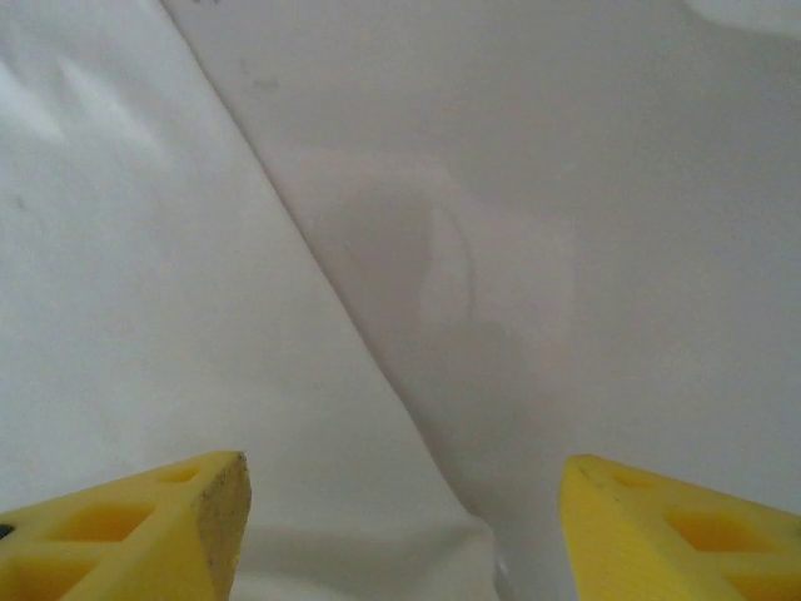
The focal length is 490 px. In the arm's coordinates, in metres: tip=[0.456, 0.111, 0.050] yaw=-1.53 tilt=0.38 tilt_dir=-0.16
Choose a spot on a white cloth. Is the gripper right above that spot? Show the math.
White cloth: at (177, 326)
Going straight down, the gripper lands at: (395, 420)
Gap right in the image ≈ -0.053 m
Gap up in the image ≈ 0.025 m
Image right, in the arm's axes = (cos(yaw), sin(yaw)) = (cos(-1.53), sin(-1.53)) = (0.041, -0.999)
Image up, in the arm's axes = (-sin(yaw), cos(yaw)) = (0.999, 0.041)
Move = gap right × image right + gap up × image up = -0.053 × (0.041, -0.999) + 0.025 × (0.999, 0.041) = (0.023, 0.054) m
Goal = tip + move = (0.456, 0.111) + (0.023, 0.054) = (0.479, 0.165) m
Distance to move = √(0.023² + 0.054²) = 0.059 m
Lined up (within 0.02 m)? 0.059 ≥ 0.02, so no
